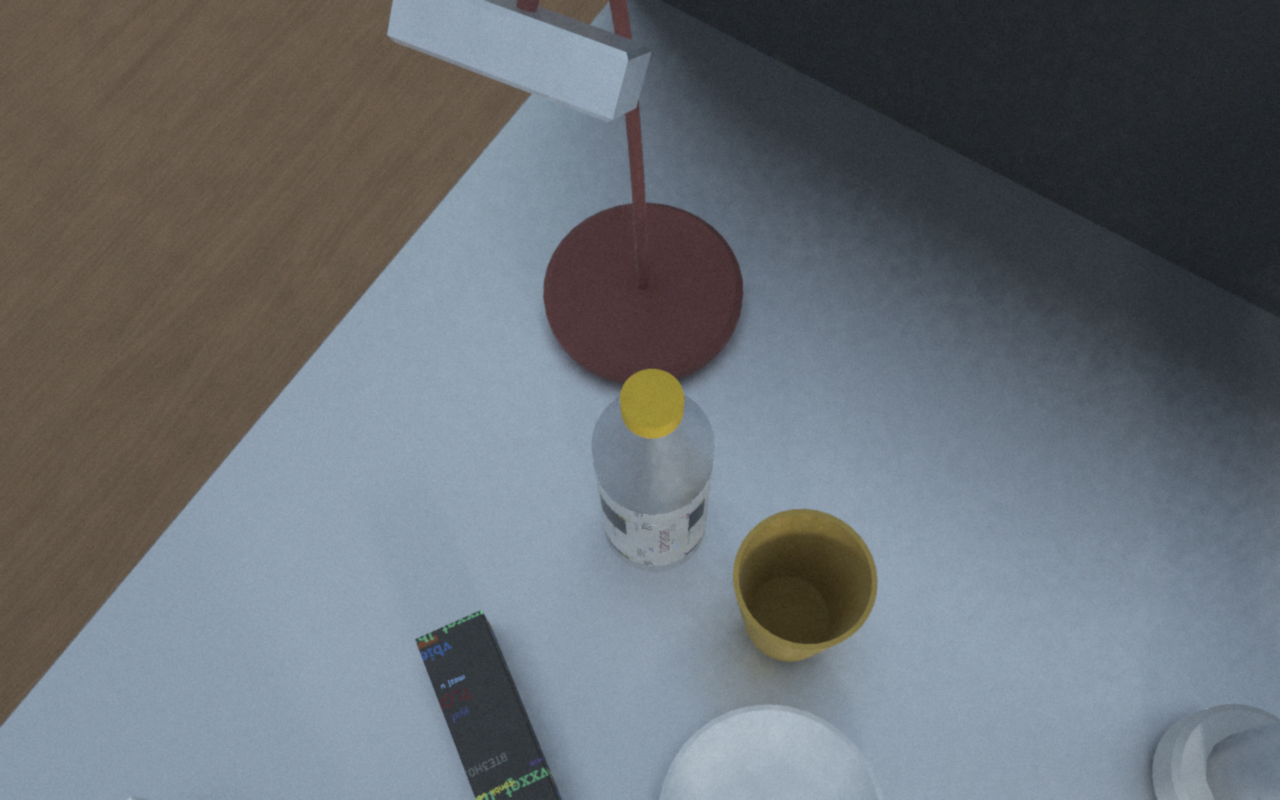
How far from the camera would you say the cup near column 803, row 583 is?
Answer:
0.717 m from the camera.
The point at column 617, row 389 or the bottle near column 653, row 472, which one's closer?
Answer:
The bottle near column 653, row 472, I think.
the point at column 583, row 346 further from lens than the point at column 1232, row 723
Answer:
Yes
Distance, the cup near column 803, row 583 to the bottle near column 653, row 472?
Answer:
That's roughly 0.176 m.
Checking: how far is the point at column 583, row 346 from the point at column 560, row 333?
Answer:
~0.019 m
what depth is the point at column 406, row 186 at
Answer:
Its depth is about 1.600 m.
Depth estimate for the point at column 150, row 637, please.
Answer:
Looks like 0.716 m.
